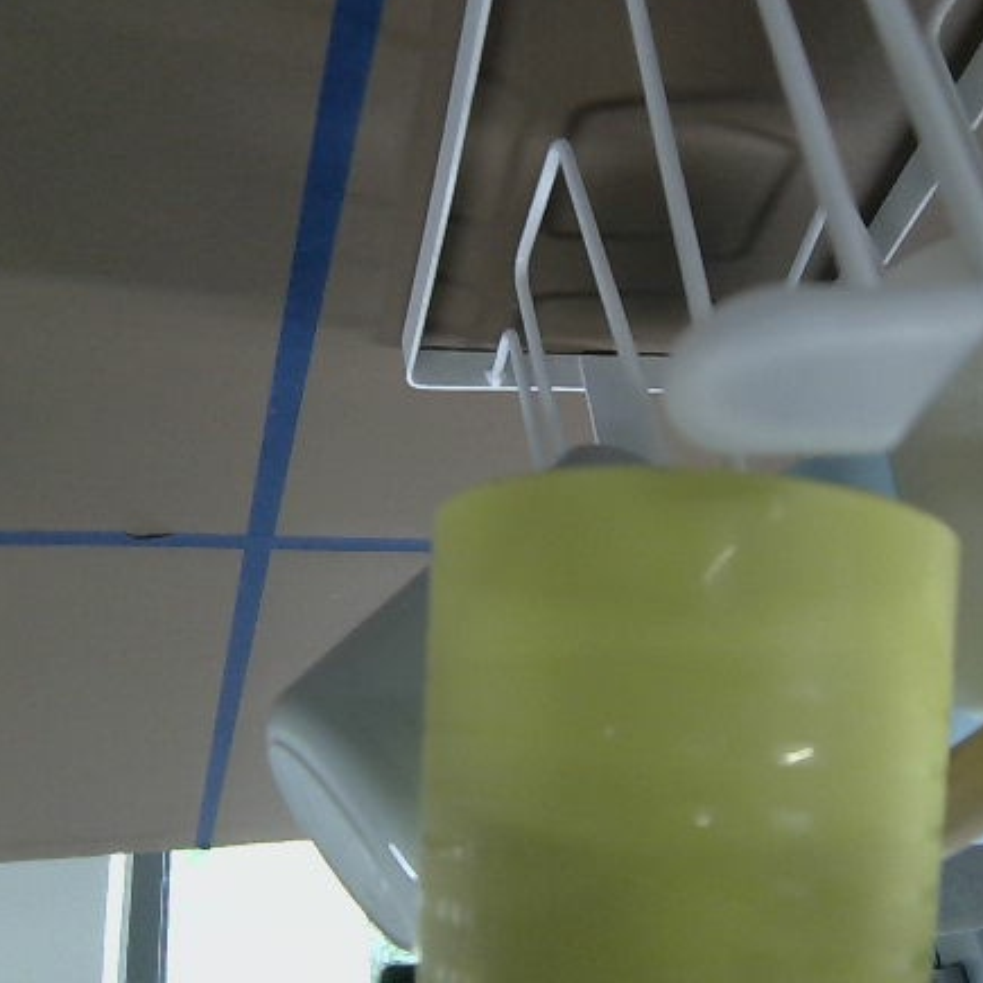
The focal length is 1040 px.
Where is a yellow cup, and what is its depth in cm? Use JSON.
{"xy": [688, 701], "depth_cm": 9.9}
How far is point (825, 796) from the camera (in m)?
0.101
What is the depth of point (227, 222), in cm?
26.1
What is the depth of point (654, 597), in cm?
10.0
